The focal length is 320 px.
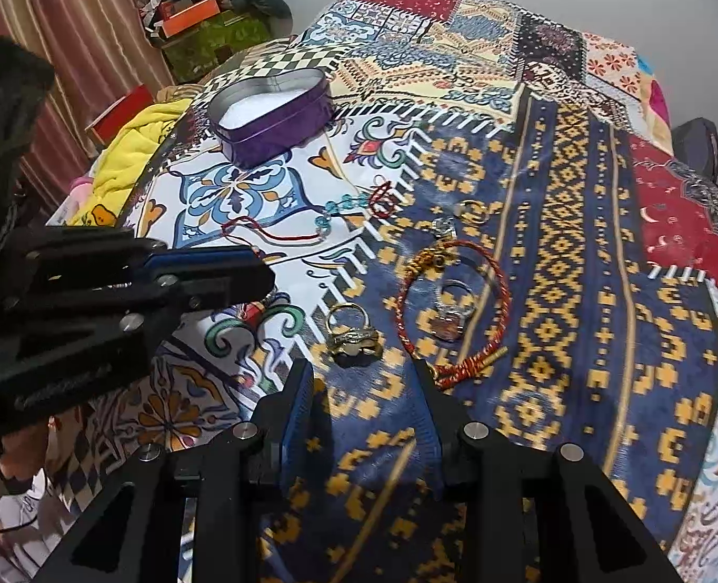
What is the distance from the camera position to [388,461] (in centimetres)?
10.2

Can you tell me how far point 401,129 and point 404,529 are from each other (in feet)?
0.734

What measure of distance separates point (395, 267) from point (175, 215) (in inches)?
5.77

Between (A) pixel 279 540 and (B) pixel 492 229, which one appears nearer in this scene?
(A) pixel 279 540

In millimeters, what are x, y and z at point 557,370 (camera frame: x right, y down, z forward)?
(74, 29, 103)

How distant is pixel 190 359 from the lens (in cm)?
13.5

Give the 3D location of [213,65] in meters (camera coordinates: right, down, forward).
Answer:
(-0.703, -1.102, 1.184)

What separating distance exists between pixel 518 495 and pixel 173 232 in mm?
210

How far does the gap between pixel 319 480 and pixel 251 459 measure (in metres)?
0.049

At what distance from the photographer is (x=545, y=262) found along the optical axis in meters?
0.140

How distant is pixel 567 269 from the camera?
0.418 ft

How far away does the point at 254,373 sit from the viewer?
0.136m

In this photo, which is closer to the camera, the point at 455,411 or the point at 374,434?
the point at 455,411

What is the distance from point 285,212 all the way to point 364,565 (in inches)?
7.00

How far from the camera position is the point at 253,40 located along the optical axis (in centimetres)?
125.2

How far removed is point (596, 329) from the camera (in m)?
0.099

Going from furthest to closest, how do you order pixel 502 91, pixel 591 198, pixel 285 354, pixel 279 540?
pixel 502 91
pixel 591 198
pixel 285 354
pixel 279 540

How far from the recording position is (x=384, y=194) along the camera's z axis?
19.0 centimetres

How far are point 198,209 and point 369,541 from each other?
0.202m

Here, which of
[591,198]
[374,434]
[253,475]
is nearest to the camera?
[253,475]

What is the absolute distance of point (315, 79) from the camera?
220mm

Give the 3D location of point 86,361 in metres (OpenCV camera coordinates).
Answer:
(-0.068, 0.017, 0.058)

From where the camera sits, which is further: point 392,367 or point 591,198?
point 591,198
